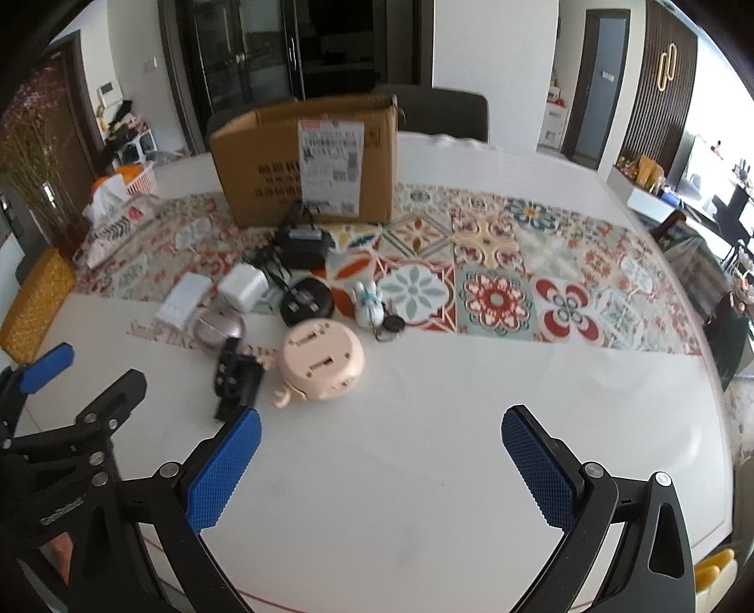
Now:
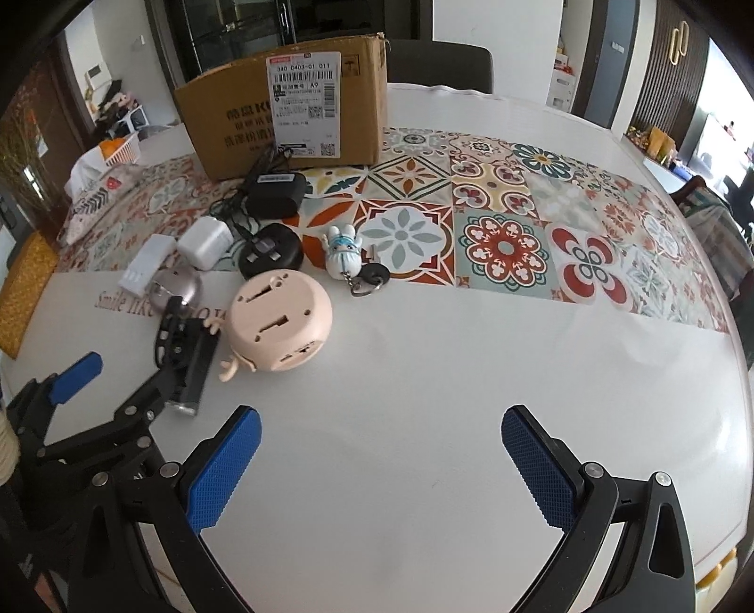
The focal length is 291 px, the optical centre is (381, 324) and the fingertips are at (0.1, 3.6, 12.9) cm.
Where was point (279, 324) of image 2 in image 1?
[325, 363]
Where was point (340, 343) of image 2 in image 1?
[368, 378]
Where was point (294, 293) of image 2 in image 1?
[335, 339]
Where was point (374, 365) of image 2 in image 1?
[395, 395]
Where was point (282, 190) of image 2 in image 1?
[313, 247]
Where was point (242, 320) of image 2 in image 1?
[295, 360]
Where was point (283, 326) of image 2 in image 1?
[329, 365]
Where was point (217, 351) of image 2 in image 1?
[263, 381]
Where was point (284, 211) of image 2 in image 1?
[313, 263]
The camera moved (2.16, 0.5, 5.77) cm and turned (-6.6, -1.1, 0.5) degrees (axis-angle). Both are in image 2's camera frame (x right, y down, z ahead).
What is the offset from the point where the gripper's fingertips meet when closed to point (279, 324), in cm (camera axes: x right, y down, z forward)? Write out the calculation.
Same point in image 1: (325, 363)
Lens distortion: too large to triangulate
Depth ≈ 16.7 cm
Right of the camera ≈ -6.1 cm
Down from the camera ≈ 0.0 cm
From the fingertips = (right, down, depth) - fingertips = (-6.1, 0.0, 16.7) - (0.1, 3.6, 12.9) = (-6.2, -3.6, 3.8) cm
Between the fingers? no
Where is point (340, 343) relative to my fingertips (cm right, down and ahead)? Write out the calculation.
Same point in image 1: (368, 378)
Lens distortion: small
With the camera's turn undone = (368, 378) rotated by (6.6, 1.1, -0.5) degrees = (374, 344)
Parallax in x = 374 - 340 = 34 px
Pixels from centre = 374 - 381 = -7 px
Depth = (focal length * move right - pixels from centre * move ahead) / parallax = (291 * 2.16 - (-7) * 5.77) / 34 = (628.56 - (-40.39)) / 34 = 668.95 / 34 = 19.7 cm
Right of the camera = (x - centre x) * depth / focal length = (340 - 381) * 19.7 / 291 = -2.8 cm
Down from the camera = (y - centre y) * depth / focal length = (343 - 324) * 19.7 / 291 = 1.3 cm
From the fingertips = (right, down, depth) - fingertips = (-2.8, 1.3, 19.7) - (0.1, 3.6, 12.9) = (-2.9, -2.3, 6.8) cm
Between the fingers? no
